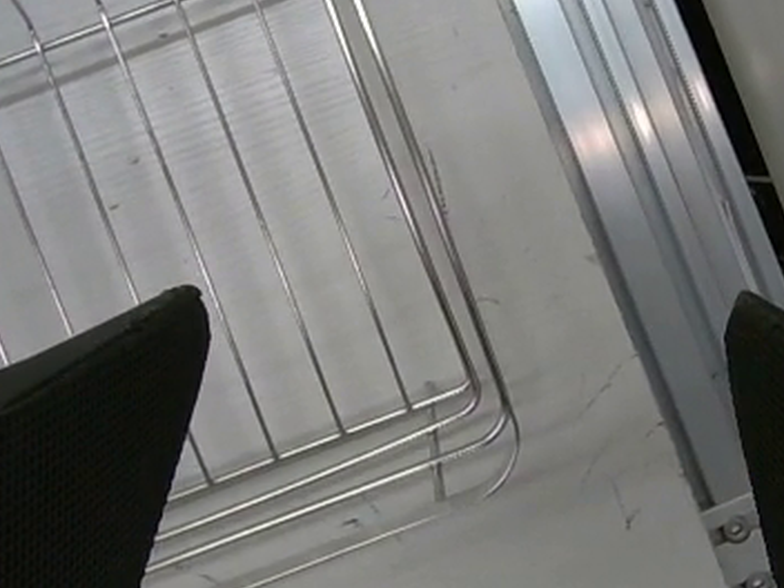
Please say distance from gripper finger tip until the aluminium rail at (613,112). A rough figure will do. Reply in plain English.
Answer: The aluminium rail at (613,112) lies roughly 11 inches from the fingertips.
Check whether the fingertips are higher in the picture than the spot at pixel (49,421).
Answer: Yes.
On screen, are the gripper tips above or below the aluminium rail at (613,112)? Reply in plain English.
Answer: In the photo, the gripper tips are below the aluminium rail at (613,112).
